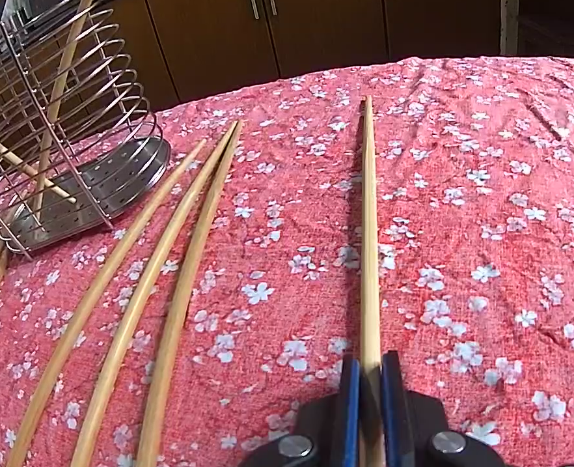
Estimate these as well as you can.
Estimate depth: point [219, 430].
~12.4 centimeters.
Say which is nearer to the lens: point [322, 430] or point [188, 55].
Point [322, 430].
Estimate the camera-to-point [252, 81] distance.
~134.0 centimeters.
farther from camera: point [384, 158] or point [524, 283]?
Point [384, 158].
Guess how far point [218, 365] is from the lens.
~14.3 centimeters.
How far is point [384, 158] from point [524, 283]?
~10.6 centimeters.
